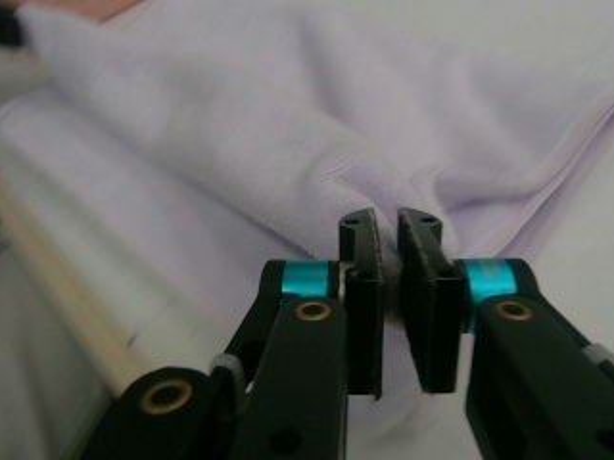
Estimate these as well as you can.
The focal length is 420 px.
Relative to the camera, the towel at x=254, y=123 sits at a depth of 19.6 cm.
Looking at pixel x=522, y=315 and pixel x=474, y=140, the one further back is pixel x=474, y=140.
In this photo, of pixel x=39, y=68 and pixel x=591, y=138, the one closer to the camera is pixel x=591, y=138.
Pixel x=187, y=69 is at a depth of 23.5 cm.
The camera's distance to pixel x=165, y=184 comes out to 22.4 cm.
